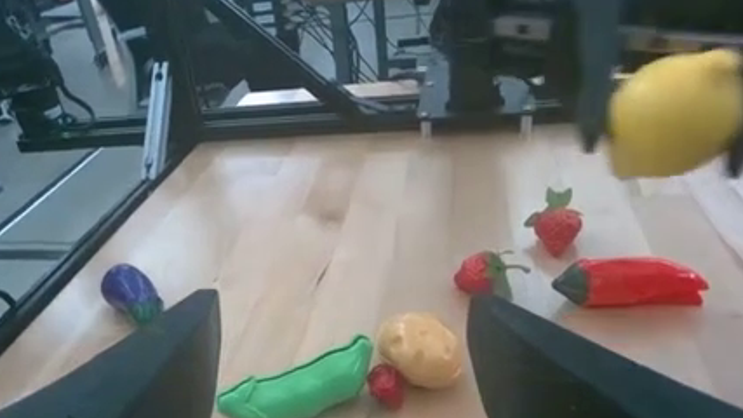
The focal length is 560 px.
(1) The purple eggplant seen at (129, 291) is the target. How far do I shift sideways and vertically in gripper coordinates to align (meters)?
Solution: The sideways and vertical offset from the gripper's axis to the purple eggplant seen at (129, 291) is 0.134 m left and 0.134 m down.
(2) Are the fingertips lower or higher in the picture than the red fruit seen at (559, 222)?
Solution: The fingertips are lower in the picture.
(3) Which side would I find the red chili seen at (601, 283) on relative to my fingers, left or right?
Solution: I'd say right.
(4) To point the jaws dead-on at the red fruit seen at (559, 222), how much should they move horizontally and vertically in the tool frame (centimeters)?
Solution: The sideways and vertical offset from the gripper's axis to the red fruit seen at (559, 222) is 18.8 cm right and 8.2 cm down.
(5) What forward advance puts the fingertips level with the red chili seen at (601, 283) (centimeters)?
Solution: Roughly 22.5 cm.
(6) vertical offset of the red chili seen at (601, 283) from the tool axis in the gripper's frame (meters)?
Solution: The TCP, moving up or down in the gripper frame to center on the red chili seen at (601, 283), needs to go 0.097 m down.
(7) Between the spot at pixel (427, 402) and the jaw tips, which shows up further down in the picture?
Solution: The spot at pixel (427, 402) is further down in the picture.
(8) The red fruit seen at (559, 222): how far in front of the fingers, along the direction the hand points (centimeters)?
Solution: The red fruit seen at (559, 222) is 29.7 cm ahead.
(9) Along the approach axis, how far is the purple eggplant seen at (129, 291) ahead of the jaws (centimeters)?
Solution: 28.7 cm from the fingertips.
